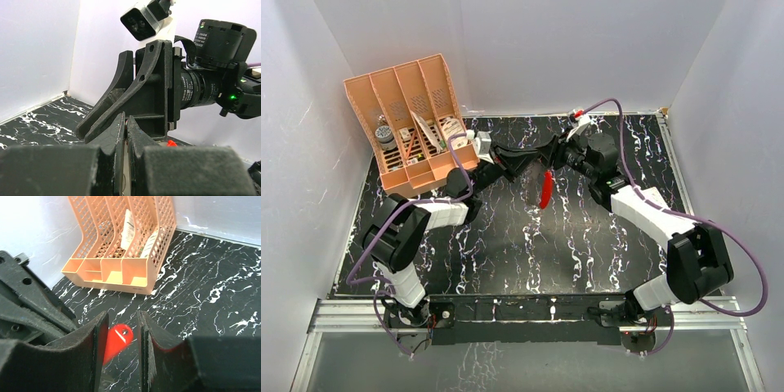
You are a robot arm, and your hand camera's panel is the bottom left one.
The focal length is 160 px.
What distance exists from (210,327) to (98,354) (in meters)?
0.33

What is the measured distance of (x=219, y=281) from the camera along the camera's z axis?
407 millimetres

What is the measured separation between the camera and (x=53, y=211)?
1.989 ft

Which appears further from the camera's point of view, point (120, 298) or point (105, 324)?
point (120, 298)

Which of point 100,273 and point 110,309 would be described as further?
point 100,273

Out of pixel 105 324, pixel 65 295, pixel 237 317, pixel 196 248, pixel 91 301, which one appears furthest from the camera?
pixel 65 295

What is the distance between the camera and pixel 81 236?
713 mm

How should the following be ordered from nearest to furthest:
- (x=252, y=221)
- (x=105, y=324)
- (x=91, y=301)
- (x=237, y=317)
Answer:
(x=105, y=324) → (x=237, y=317) → (x=252, y=221) → (x=91, y=301)

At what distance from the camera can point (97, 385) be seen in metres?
0.10

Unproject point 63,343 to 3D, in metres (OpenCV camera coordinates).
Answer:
(-0.031, 0.022, 0.073)

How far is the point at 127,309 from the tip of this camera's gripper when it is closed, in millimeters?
325

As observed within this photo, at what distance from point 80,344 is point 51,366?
24 mm

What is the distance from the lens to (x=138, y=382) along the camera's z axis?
35.1 cm

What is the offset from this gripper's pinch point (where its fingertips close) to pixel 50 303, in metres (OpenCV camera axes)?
(-0.060, -0.010, -0.014)

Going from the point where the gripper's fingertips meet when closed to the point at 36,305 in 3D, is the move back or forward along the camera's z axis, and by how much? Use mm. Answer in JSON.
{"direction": "back", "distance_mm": 19}

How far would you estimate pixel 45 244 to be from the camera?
63.8cm

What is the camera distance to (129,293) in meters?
0.50

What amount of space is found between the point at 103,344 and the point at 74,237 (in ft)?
2.24

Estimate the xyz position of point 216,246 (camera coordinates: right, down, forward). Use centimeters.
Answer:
(25.3, -14.4, 47.1)

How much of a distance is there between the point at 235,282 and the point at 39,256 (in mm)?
686

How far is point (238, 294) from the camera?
369mm

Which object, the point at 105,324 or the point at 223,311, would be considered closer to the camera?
the point at 105,324

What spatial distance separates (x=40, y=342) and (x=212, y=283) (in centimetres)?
40.1

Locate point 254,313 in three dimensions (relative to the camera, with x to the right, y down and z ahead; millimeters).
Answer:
(262, 39, 335)

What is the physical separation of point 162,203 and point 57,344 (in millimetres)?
515

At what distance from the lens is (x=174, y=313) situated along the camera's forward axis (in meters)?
0.41

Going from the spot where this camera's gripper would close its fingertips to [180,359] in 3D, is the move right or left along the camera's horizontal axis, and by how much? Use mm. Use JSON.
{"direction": "right", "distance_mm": 22}
